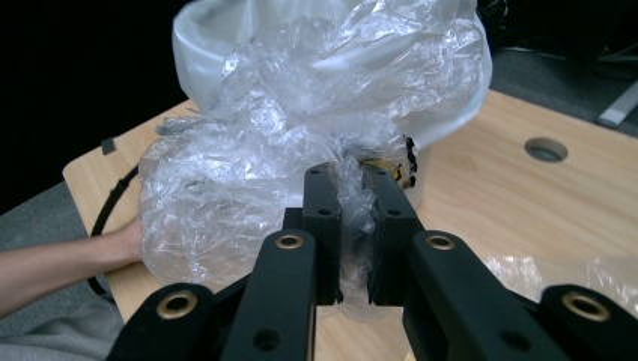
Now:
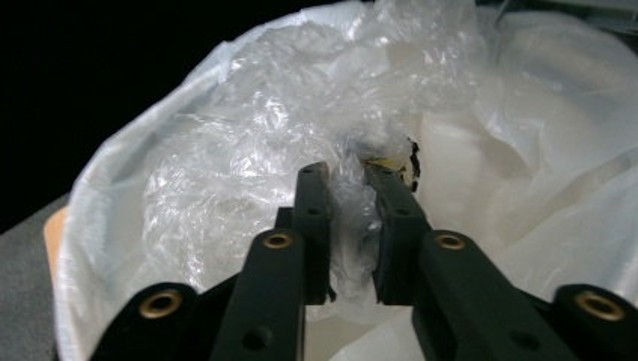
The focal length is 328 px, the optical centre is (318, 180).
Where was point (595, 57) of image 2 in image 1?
out of view
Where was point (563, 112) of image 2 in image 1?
out of view
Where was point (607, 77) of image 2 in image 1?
out of view
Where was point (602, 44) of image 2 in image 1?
out of view
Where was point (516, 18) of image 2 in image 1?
out of view
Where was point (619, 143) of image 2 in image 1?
out of view
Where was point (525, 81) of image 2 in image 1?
out of view
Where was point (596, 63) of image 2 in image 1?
out of view
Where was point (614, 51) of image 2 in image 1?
out of view
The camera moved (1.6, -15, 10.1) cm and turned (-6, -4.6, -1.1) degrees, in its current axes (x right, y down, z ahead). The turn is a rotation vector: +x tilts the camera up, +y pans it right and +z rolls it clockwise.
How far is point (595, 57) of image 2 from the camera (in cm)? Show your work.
In image 1: out of view, so can't triangulate
Depth ≈ 12.1 cm
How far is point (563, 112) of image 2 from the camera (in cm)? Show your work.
In image 1: out of view, so can't triangulate
Depth ≈ 13.2 cm
